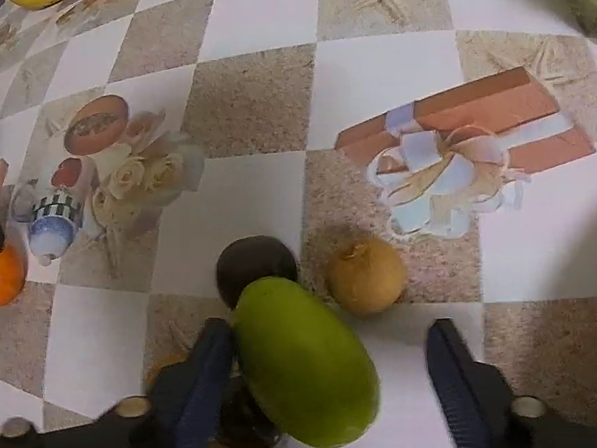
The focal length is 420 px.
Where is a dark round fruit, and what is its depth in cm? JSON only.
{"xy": [257, 271], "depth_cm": 13.6}
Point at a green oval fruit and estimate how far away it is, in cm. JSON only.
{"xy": [304, 365], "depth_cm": 10.7}
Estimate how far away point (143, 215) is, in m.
0.18
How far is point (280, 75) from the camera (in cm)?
18.9
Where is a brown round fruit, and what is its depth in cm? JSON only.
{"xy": [367, 275], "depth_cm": 12.7}
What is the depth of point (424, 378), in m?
0.13
